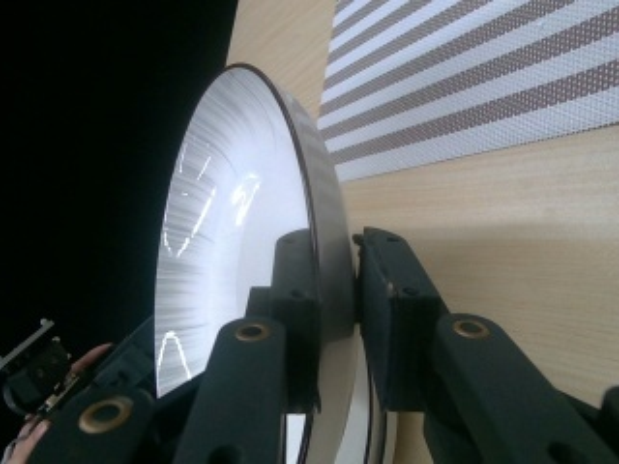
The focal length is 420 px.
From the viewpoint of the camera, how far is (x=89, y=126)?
1.134 m

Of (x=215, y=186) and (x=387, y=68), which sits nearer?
(x=215, y=186)

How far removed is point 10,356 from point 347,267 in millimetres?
335

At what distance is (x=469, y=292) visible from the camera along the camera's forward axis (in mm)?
198

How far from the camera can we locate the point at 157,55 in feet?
4.084

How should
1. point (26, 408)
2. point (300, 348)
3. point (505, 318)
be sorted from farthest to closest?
point (26, 408)
point (505, 318)
point (300, 348)

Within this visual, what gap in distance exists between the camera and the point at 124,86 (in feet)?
3.909

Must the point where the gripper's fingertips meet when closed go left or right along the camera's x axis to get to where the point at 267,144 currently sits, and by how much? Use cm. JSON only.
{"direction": "left", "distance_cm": 2.5}

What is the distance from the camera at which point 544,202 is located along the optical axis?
17.7cm

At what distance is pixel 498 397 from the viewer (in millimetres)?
54

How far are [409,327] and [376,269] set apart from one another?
0.048ft

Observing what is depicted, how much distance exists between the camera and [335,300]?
0.292 feet

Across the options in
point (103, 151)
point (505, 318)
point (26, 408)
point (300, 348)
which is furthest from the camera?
point (103, 151)

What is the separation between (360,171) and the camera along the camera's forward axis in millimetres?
283

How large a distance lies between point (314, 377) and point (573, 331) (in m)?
0.128

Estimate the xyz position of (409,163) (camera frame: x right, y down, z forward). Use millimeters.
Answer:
(58, -40, 246)

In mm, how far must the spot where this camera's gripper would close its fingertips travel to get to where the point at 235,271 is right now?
114

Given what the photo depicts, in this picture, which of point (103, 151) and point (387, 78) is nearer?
point (387, 78)

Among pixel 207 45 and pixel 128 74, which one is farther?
pixel 207 45

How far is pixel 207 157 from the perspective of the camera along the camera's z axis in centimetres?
21.5

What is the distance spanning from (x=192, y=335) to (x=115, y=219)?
1.049 meters

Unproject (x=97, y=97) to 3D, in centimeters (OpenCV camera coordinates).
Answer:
(-58.9, -37.4, 114.8)

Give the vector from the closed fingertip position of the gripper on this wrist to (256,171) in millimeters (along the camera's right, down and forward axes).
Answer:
(-32, -36, 90)

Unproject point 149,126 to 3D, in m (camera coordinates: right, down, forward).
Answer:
(-0.471, -0.311, 1.227)

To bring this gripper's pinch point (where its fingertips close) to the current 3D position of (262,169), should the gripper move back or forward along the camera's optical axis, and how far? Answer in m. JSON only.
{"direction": "forward", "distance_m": 0.087}

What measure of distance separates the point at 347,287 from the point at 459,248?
129 mm
